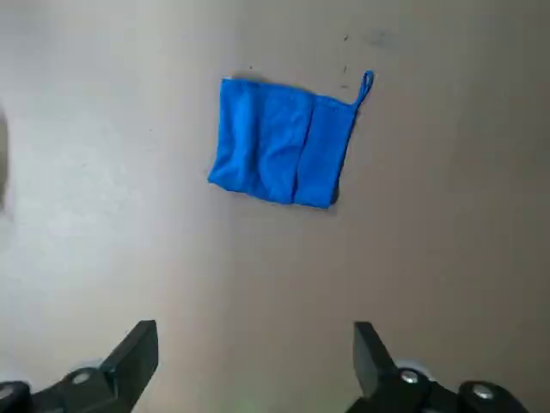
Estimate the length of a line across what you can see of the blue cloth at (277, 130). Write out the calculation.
Physical size ~ 16.9 cm
Opposite edges: (220, 123), (348, 140)
Apparent size = sqrt((348 - 220)**2 + (140 - 123)**2) = 129 px
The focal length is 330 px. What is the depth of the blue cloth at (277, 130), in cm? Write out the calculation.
Distance = focal length * physical size / apparent size = 330 * 16.9 / 129 = 43.2 cm
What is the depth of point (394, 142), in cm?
44.5
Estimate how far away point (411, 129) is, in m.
0.440
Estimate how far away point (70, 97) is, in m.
0.432
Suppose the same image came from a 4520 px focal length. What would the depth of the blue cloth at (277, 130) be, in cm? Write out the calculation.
Distance = focal length * physical size / apparent size = 4520 * 16.9 / 129 = 592.2 cm
